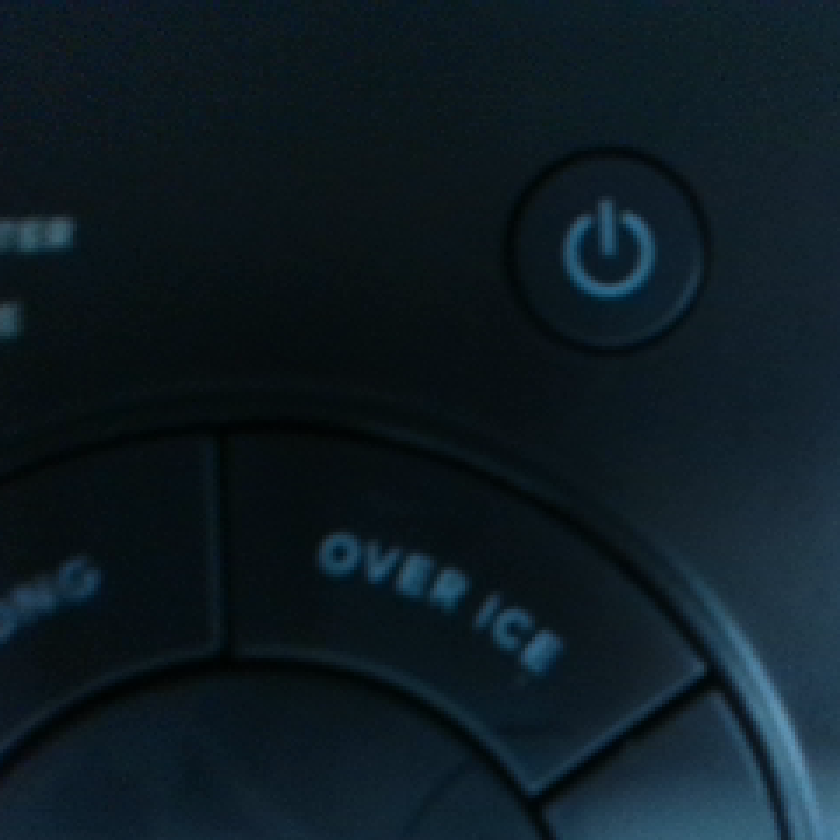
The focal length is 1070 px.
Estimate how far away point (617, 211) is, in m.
0.07
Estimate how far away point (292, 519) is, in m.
0.06
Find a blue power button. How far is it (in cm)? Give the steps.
Location: (607, 236)
Endpoints: (609, 155), (609, 348)
Apparent span = 348 - 155 = 193 px
Actual span ~ 1.2 cm
Depth = focal length * actual span / apparent span = 1070 * 1.2 / 193 = 6.7 cm
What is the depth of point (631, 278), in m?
0.07
